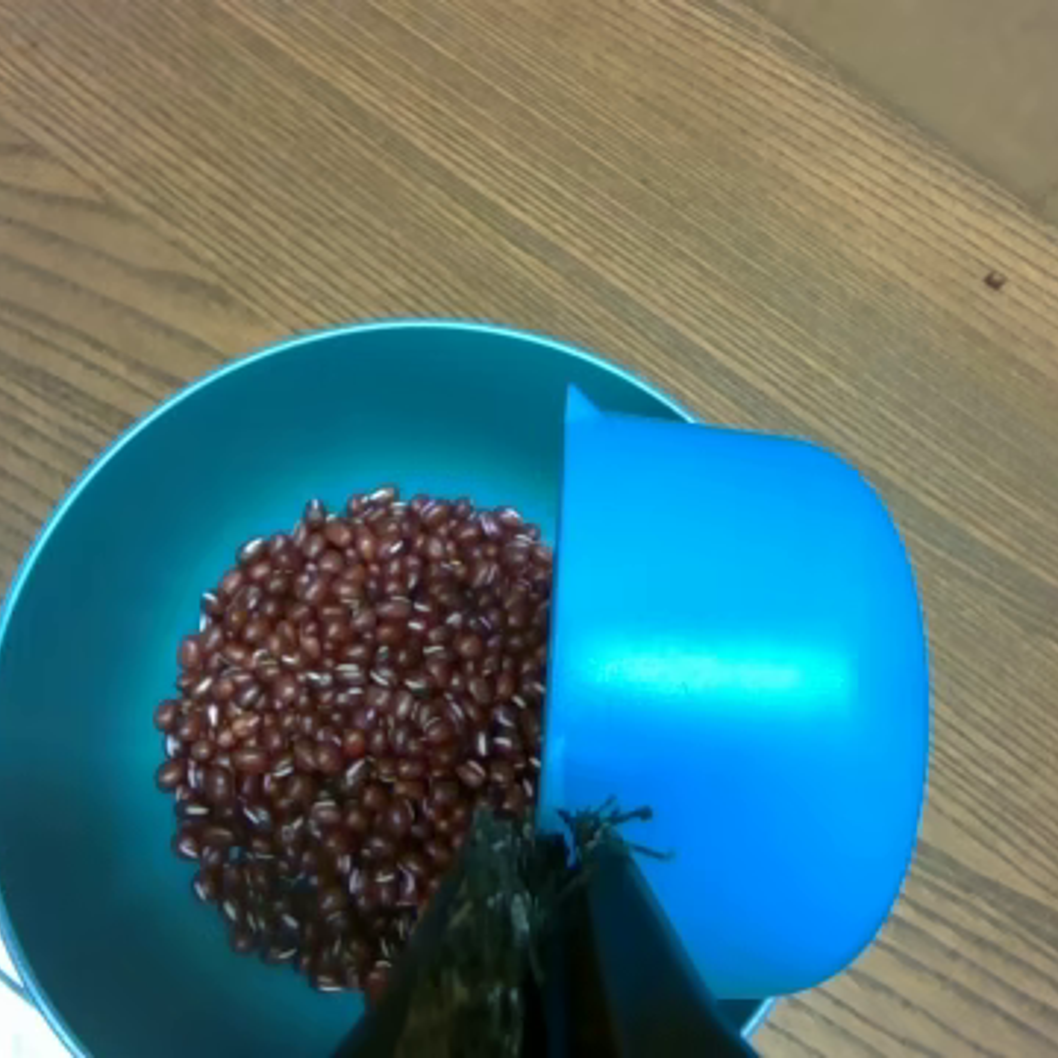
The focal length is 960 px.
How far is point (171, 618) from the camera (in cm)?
22.5
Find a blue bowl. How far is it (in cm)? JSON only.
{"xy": [415, 407], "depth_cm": 22.9}
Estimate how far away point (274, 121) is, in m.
0.339
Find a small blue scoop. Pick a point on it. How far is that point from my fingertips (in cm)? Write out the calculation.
Where the fingertips would meet: at (565, 874), depth ≈ 9.5 cm
Small blue scoop: at (736, 621), depth ≈ 10.8 cm
Forward = object depth - fingertip depth = 10.8 - 9.5 = 1.3 cm
Right of the fingertips ≈ 1.9 cm
Down from the fingertips ≈ -2.4 cm
Total distance = √(forward² + right² + down²) = √(1.3² + 1.9² + (-2.4)²) = 3.3 cm
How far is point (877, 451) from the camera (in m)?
0.345
